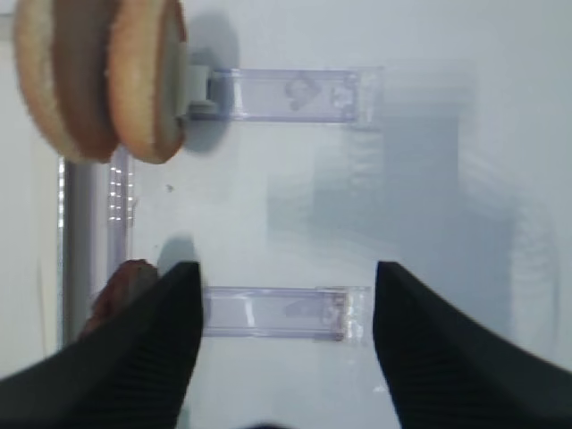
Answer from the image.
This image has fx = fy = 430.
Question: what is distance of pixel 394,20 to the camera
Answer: 28.3 cm

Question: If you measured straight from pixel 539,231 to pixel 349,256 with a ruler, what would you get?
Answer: 12.8 cm

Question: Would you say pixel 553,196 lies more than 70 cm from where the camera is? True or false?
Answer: false

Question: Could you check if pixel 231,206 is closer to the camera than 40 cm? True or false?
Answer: true

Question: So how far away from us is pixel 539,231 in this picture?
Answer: 29.7 cm

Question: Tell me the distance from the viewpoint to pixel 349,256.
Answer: 29.8 cm

